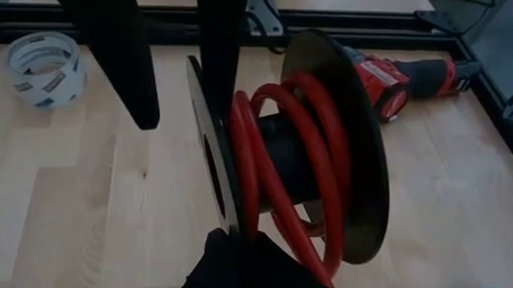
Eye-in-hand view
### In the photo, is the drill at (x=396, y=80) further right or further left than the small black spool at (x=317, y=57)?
right

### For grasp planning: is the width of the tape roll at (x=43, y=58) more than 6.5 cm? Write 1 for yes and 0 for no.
1

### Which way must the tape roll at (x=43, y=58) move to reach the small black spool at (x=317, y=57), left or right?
right

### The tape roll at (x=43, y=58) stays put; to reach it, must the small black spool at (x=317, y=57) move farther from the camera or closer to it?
farther

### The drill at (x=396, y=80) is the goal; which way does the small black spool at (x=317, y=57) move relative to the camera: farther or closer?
farther

